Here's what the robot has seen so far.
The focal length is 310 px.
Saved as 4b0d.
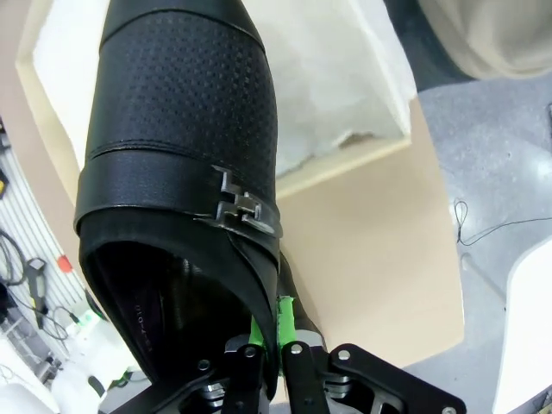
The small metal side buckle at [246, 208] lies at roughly 11 cm from the camera.
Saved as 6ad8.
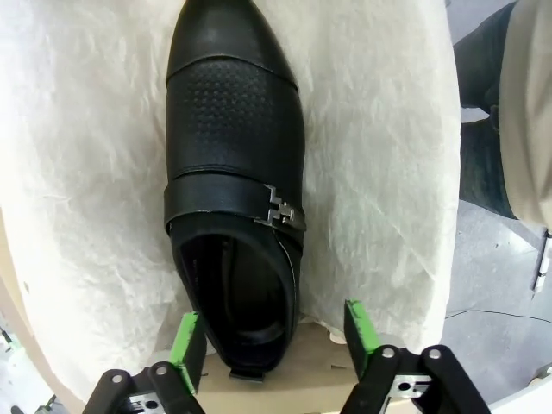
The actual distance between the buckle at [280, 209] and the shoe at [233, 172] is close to 3 cm.
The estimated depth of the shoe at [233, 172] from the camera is 17 cm.
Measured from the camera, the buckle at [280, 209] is 18 cm away.
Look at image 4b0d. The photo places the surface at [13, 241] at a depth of 63 cm.
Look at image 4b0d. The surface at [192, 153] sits 10 cm from the camera.
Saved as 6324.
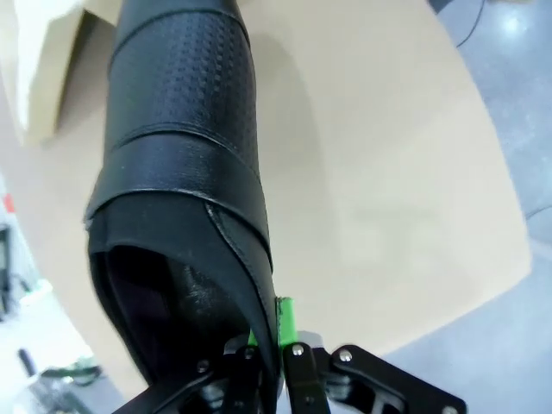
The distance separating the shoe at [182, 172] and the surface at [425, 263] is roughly 27 cm.
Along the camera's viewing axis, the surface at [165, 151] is 9 cm out.
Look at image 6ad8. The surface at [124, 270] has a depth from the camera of 18 cm.
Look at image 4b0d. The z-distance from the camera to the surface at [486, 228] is 131 cm.
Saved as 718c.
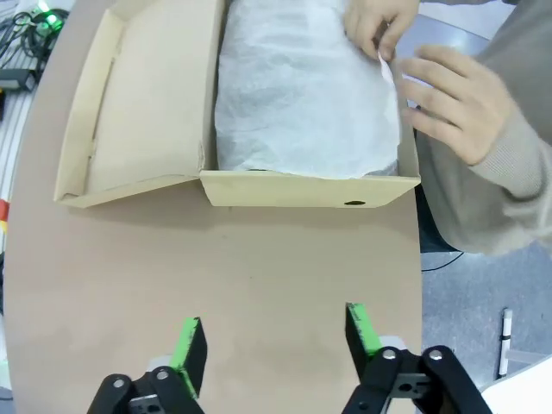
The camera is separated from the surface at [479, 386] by 120 cm.
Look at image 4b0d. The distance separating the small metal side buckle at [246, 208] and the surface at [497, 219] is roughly 162 cm.
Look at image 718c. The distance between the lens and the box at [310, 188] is 31 cm.
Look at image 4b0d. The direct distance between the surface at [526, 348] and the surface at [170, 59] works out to 79 cm.
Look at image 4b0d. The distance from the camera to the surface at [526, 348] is 48 cm.
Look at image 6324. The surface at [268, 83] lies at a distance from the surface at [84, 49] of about 24 cm.
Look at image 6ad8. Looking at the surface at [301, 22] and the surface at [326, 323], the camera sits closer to the surface at [301, 22].
